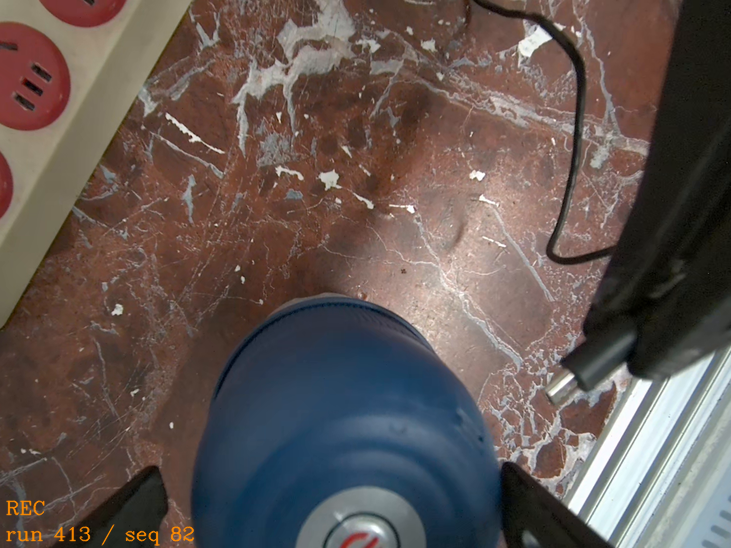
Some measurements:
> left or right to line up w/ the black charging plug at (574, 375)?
right
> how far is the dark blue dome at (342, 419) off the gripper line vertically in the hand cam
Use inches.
up 1.3
